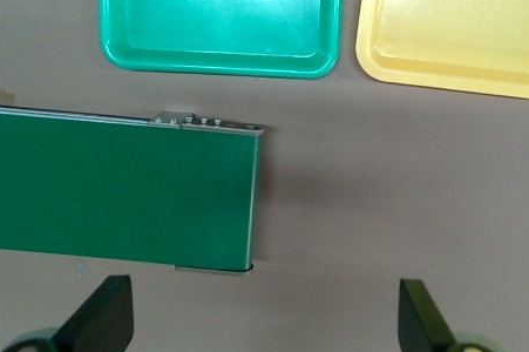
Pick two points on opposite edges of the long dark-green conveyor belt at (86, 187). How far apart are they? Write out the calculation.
Actual span: about 15.2 cm
Edges: (81, 256), (92, 115)
Span in the image = sqrt((92 - 81)^2 + (256 - 115)^2) = 141 px
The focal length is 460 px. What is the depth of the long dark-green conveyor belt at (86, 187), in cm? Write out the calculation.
Depth = focal length * actual span / span in the image = 460 * 15.2 / 141 = 49.6 cm
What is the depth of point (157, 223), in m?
0.471
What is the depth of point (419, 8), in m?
0.490
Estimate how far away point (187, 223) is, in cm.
47.1
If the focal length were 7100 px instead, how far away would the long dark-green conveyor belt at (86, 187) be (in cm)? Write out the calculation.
Depth = focal length * actual span / span in the image = 7100 * 15.2 / 141 = 765.4 cm
